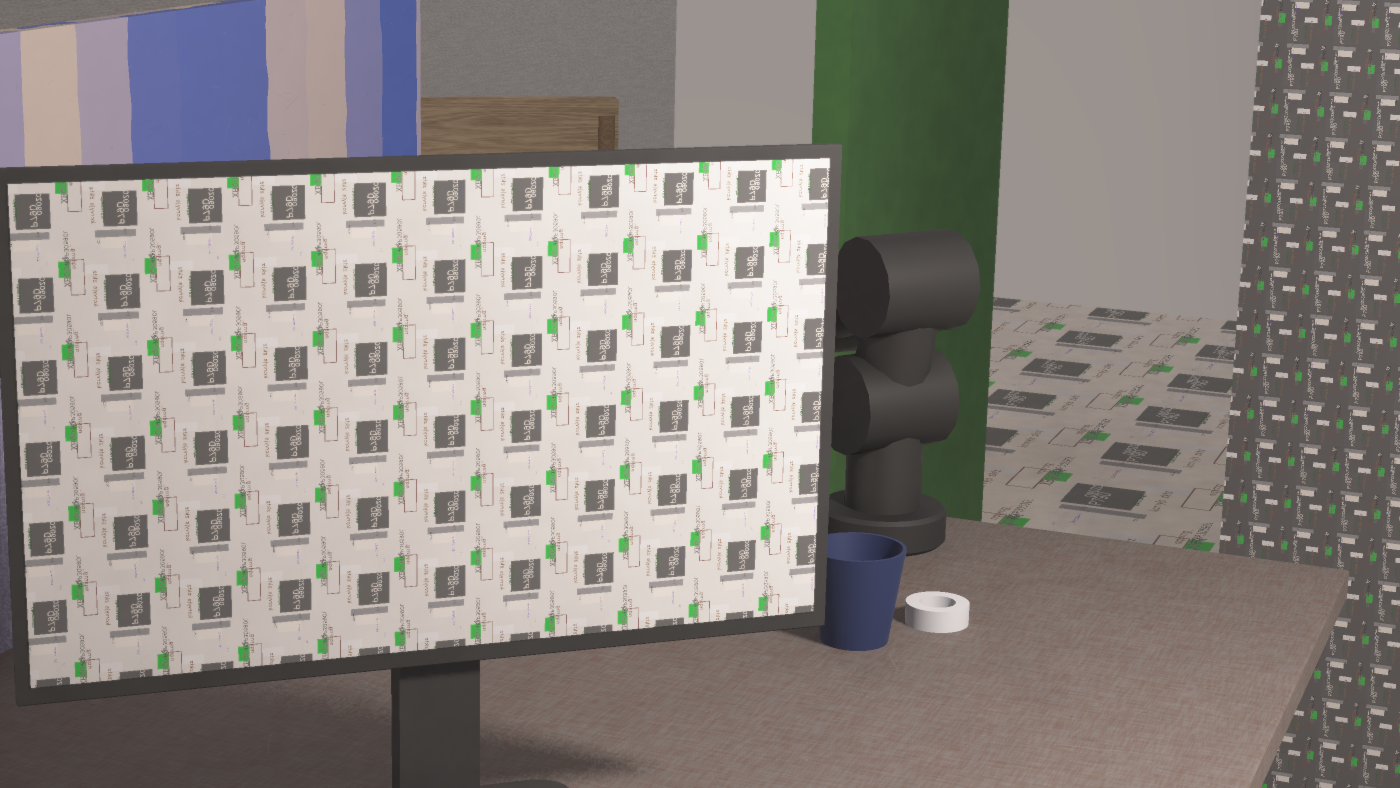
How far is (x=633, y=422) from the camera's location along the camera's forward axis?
64.06 inches

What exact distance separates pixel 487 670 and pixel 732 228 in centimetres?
54.6

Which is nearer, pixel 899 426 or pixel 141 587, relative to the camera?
pixel 141 587

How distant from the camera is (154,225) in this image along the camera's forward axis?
1489 millimetres

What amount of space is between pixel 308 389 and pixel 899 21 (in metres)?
1.99

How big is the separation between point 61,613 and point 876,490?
3.230ft

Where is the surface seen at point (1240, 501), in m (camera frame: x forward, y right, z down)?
(3.279, 0.724, 0.144)

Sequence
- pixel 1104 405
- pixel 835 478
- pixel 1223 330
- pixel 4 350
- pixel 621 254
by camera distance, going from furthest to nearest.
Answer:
pixel 1223 330 > pixel 1104 405 > pixel 835 478 > pixel 621 254 > pixel 4 350

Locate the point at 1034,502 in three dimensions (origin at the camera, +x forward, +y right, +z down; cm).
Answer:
(481.6, 65.8, 21.3)

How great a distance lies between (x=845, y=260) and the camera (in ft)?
7.51

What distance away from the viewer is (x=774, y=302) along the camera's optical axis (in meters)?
1.64

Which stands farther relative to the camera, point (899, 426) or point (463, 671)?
point (899, 426)

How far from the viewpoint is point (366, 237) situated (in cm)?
153.6

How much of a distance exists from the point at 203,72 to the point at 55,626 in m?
0.80

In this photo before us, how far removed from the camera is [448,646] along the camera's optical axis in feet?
5.32

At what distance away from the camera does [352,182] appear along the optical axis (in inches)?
60.02

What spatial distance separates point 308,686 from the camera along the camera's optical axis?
1958 mm

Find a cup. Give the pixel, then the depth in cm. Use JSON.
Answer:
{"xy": [861, 590], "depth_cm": 204.6}
